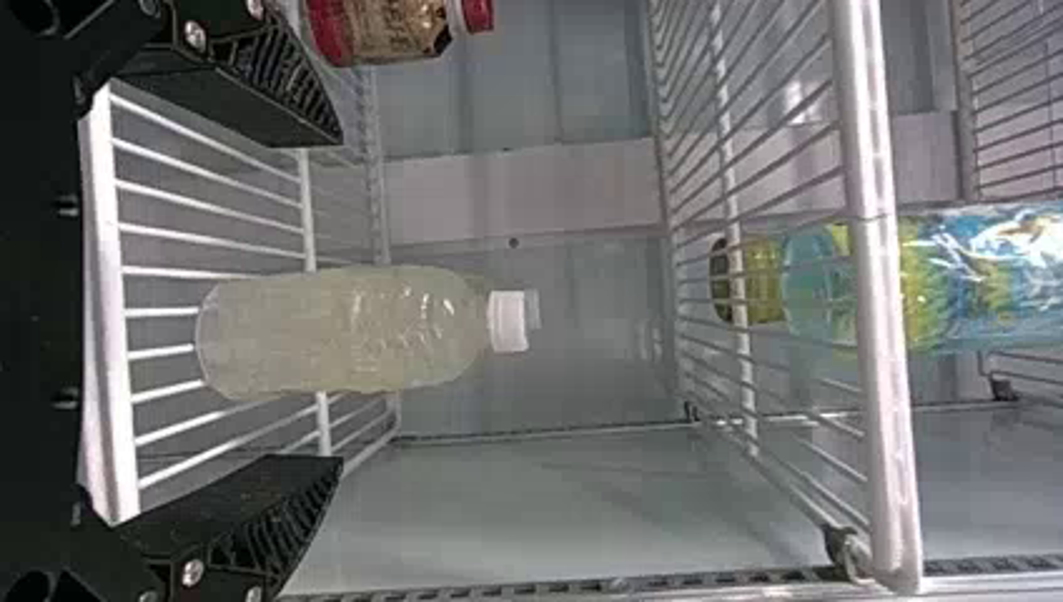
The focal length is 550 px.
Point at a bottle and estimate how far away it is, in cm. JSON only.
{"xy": [364, 329], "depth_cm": 24.9}
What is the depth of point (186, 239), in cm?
24.7
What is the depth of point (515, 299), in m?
0.263
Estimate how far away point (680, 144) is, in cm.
50.8
